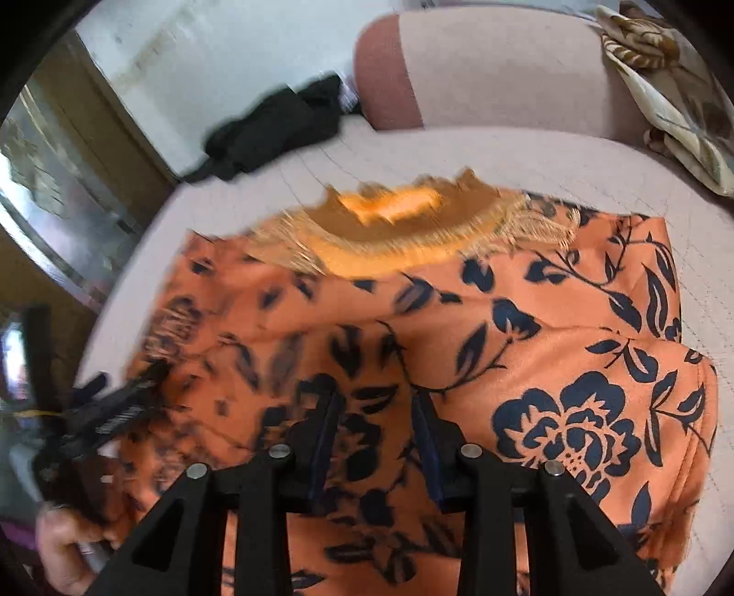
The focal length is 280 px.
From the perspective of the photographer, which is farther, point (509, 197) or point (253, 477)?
point (509, 197)

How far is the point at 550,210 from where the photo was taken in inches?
6.75

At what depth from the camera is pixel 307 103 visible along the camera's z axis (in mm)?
331

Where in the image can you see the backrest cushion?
[504, 74]

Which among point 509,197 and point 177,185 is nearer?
point 509,197

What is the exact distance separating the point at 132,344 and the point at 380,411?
353 mm

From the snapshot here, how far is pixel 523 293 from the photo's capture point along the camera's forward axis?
14.1 centimetres

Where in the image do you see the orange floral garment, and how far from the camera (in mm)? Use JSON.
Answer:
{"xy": [458, 348], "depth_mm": 128}

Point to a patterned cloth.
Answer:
[665,91]

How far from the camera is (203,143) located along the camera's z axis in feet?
1.36

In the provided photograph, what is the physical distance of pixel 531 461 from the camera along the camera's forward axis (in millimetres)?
100

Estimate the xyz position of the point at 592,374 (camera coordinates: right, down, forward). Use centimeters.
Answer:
(10.6, 2.6, 10.4)

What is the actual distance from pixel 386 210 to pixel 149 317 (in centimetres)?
24.1

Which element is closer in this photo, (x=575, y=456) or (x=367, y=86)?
(x=575, y=456)

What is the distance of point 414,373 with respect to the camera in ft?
0.44

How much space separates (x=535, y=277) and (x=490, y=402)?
0.08m

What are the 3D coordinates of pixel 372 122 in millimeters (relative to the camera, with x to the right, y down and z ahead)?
(1, -326, 384)

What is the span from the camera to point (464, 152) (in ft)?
0.87

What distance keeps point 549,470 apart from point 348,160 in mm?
368

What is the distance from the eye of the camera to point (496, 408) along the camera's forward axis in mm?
115
